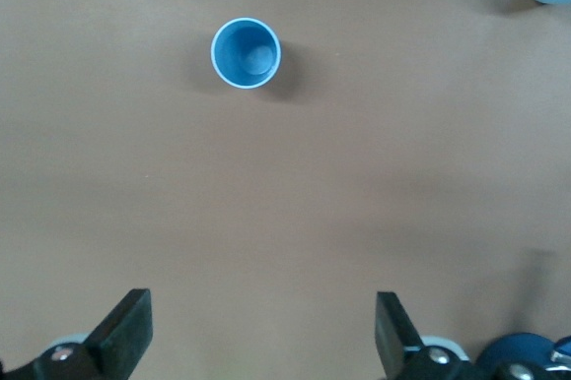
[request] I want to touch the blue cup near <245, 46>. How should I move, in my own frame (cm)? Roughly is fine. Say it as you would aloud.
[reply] five centimetres to the left, eighteen centimetres up, thirty-nine centimetres forward
